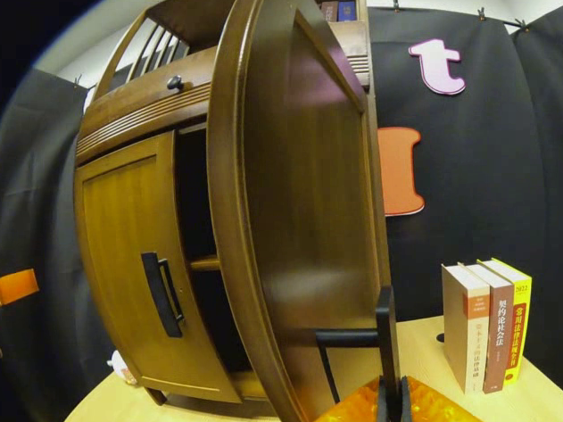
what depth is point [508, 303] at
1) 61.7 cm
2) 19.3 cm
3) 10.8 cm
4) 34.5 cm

4) 34.5 cm

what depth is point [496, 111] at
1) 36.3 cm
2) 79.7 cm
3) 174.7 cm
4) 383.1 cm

2) 79.7 cm

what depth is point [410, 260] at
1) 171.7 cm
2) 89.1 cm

2) 89.1 cm

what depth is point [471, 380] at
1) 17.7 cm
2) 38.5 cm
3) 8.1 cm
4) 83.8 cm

2) 38.5 cm

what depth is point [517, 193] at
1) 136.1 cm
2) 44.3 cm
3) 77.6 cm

3) 77.6 cm

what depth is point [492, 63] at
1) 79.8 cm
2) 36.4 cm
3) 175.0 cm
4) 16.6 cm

1) 79.8 cm

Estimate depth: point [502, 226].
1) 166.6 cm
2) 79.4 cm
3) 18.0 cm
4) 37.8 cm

2) 79.4 cm

